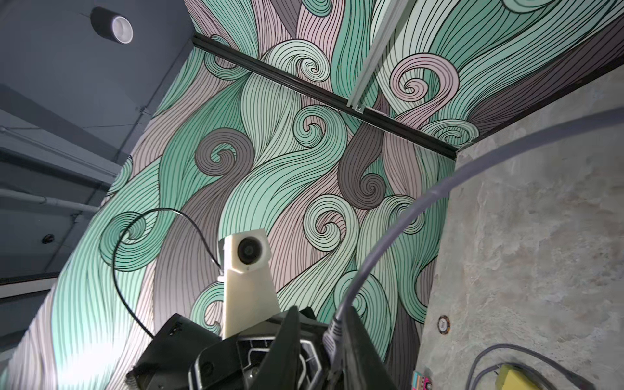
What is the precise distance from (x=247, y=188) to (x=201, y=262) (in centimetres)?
22.1

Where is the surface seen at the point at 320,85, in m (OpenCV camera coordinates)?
(0.010, -0.314, 0.689)

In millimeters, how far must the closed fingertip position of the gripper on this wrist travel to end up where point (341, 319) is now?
10

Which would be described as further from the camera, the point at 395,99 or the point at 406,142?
the point at 406,142

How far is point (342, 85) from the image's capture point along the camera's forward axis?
0.661 meters

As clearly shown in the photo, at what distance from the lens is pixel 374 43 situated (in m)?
0.494

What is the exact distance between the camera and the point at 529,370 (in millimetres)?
334

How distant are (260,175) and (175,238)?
27.6 cm

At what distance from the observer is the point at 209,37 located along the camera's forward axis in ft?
2.232

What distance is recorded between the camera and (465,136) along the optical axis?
2.207ft

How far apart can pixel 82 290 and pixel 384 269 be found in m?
0.786

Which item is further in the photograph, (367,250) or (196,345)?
(367,250)

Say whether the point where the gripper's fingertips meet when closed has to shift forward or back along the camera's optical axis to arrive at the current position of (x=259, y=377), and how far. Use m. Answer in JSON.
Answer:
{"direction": "back", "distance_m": 0.034}

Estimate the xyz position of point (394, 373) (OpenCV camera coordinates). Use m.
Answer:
(0.207, 0.456, 0.593)

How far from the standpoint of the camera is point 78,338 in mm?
520

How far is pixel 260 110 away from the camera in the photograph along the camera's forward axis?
0.697 meters

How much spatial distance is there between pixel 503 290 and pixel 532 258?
76 mm

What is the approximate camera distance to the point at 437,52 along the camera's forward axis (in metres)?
0.495

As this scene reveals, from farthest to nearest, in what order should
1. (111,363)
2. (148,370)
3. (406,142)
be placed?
(406,142) → (111,363) → (148,370)

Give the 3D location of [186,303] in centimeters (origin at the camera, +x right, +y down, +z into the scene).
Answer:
(-33.9, 26.7, 56.4)

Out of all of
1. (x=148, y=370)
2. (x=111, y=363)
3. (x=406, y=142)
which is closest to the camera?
(x=148, y=370)

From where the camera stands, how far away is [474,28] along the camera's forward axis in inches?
16.99

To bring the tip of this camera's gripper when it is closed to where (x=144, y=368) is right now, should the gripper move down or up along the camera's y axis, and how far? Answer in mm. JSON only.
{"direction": "down", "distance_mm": 83}

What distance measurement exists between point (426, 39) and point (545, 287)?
492 millimetres

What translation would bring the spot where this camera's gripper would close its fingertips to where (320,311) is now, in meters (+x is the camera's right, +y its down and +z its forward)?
(0.008, 0.254, 0.506)

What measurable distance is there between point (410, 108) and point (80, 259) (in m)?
0.966

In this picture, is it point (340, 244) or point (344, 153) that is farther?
point (344, 153)
